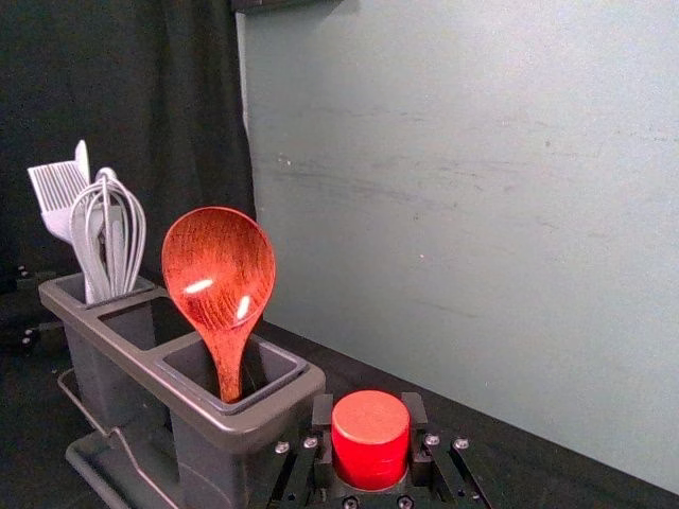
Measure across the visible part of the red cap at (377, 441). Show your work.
Real size: about 2.5 cm
Opposite edges: (332, 441), (410, 441)
Size in pixels = 410 - 332 = 78 px
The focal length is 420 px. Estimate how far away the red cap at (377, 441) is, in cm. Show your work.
Depth = focal length * real size / size in pixels = 420 * 2.5 / 78 = 13.5 cm
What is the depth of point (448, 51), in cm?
63.5
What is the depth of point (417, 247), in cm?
75.4
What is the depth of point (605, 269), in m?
0.585
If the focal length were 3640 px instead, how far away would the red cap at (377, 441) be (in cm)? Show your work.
Depth = focal length * real size / size in pixels = 3640 * 2.5 / 78 = 116.7 cm
